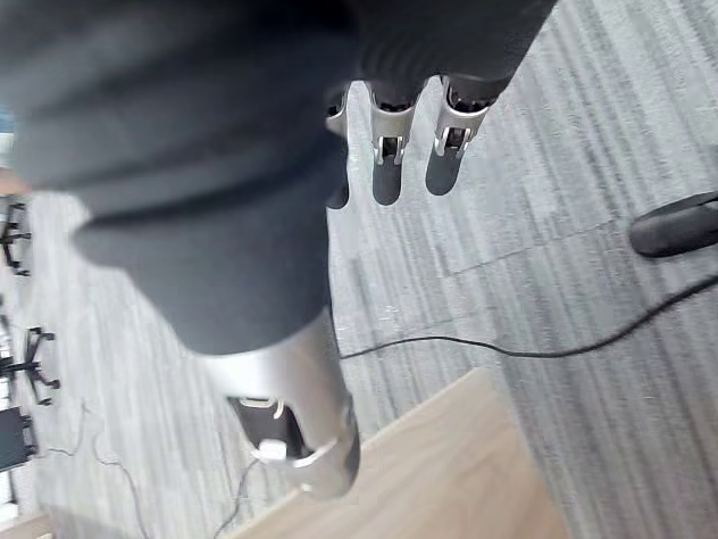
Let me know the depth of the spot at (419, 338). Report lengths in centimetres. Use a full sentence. Relative to the camera, the spot at (419, 338) sits at a depth of 71.4 centimetres.
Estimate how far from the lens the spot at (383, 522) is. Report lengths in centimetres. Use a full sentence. In camera coordinates, the spot at (383, 522) has a depth of 30.7 centimetres.
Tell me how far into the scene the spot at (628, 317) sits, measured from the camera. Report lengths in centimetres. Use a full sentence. The z-distance from the camera to the spot at (628, 317) is 52.1 centimetres.
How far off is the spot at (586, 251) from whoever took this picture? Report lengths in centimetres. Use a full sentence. Looking through the camera, the spot at (586, 251) is about 55.2 centimetres away.
